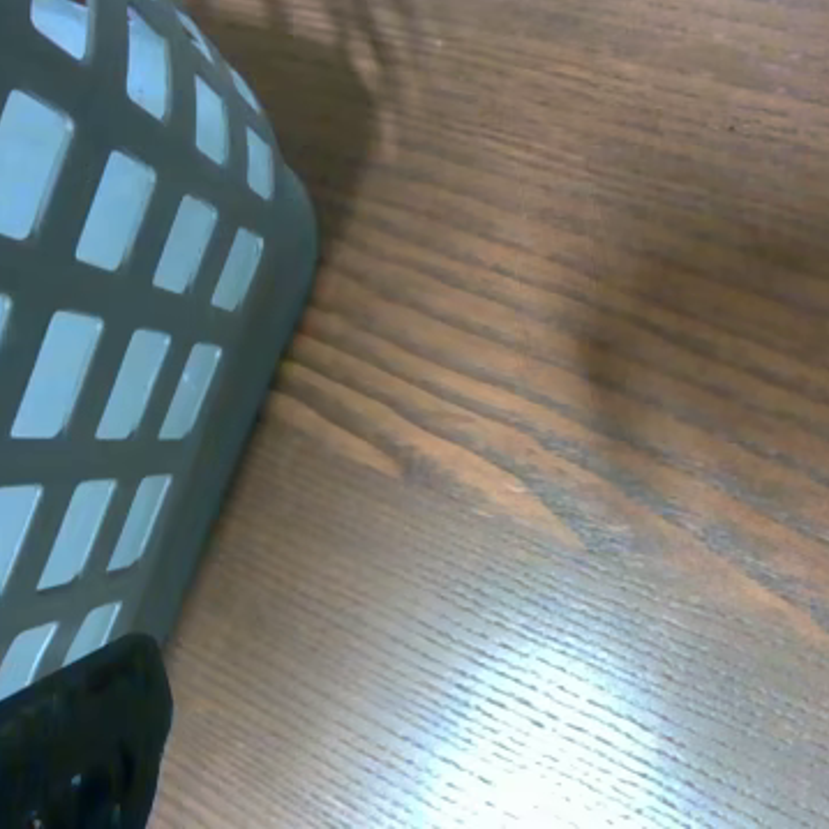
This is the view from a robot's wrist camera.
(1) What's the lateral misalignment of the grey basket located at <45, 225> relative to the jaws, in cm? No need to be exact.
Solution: left 8 cm
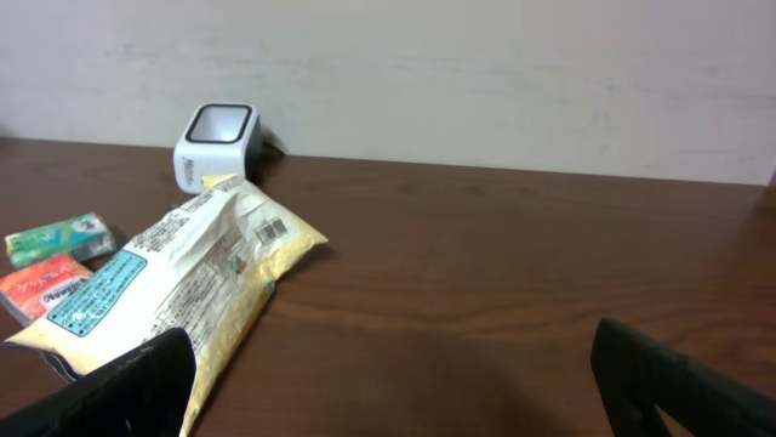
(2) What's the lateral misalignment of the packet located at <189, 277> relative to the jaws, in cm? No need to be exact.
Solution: left 14 cm
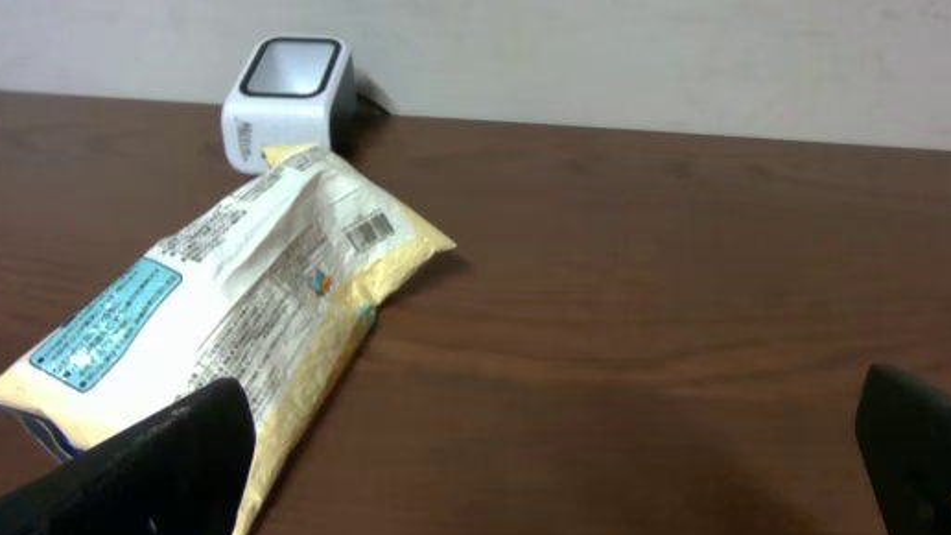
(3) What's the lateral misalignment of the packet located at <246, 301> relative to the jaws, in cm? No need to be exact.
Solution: left 14 cm
